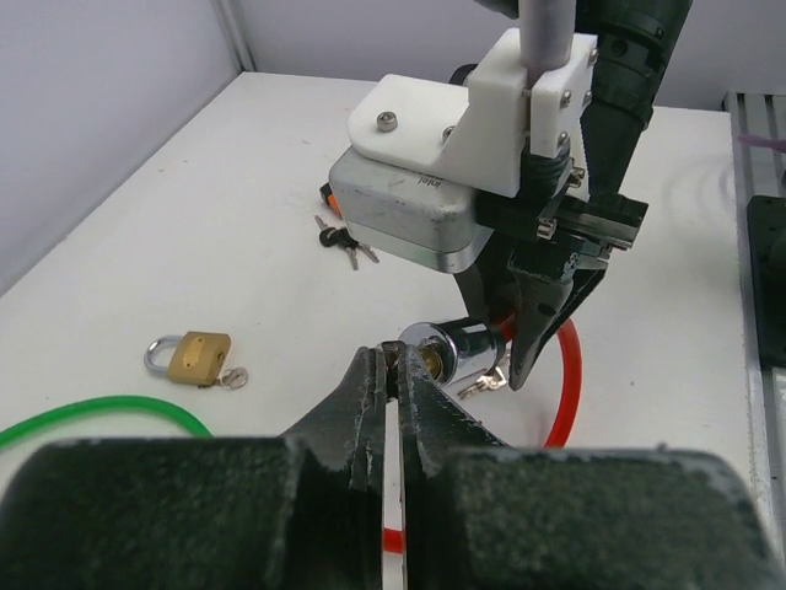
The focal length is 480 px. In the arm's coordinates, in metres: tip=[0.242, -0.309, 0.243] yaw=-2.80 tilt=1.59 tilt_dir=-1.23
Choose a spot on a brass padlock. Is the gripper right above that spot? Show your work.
Brass padlock: pixel (200, 353)
Going straight down, the gripper lands at: (432, 546)
Offset right in the image: about -0.194 m
Offset up in the image: about 0.150 m
Image right, in the arm's axes = (cos(yaw), sin(yaw)) = (cos(-2.80), sin(-2.80)) = (-0.942, -0.335)
Image up, in the arm's axes = (-sin(yaw), cos(yaw)) = (0.335, -0.942)
Move = offset right * image right + offset up * image up = -0.194 * (-0.942, -0.335) + 0.150 * (0.335, -0.942) = (0.233, -0.076) m
Target = tip + move = (0.242, -0.309) + (0.233, -0.076) = (0.475, -0.385) m
Length of the move = sqrt(0.233^2 + (-0.076)^2) = 0.245 m
Lined up (within 0.02 m)? 0.245 >= 0.02, so no
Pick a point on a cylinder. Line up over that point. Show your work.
Cylinder: pixel (468, 347)
Going straight down, the gripper lands at: (432, 546)
Offset right in the image: about 0.024 m
Offset up in the image: about 0.016 m
Image right, in the arm's axes = (cos(yaw), sin(yaw)) = (cos(-2.80), sin(-2.80)) = (-0.942, -0.335)
Image up, in the arm's axes = (-sin(yaw), cos(yaw)) = (0.335, -0.942)
Move = offset right * image right + offset up * image up = 0.024 * (-0.942, -0.335) + 0.016 * (0.335, -0.942) = (-0.017, -0.023) m
Target = tip + move = (0.242, -0.309) + (-0.017, -0.023) = (0.225, -0.332) m
Length of the move = sqrt((-0.017)^2 + (-0.023)^2) = 0.029 m
Already lined up (within 0.02 m)? 0.029 >= 0.02, so no
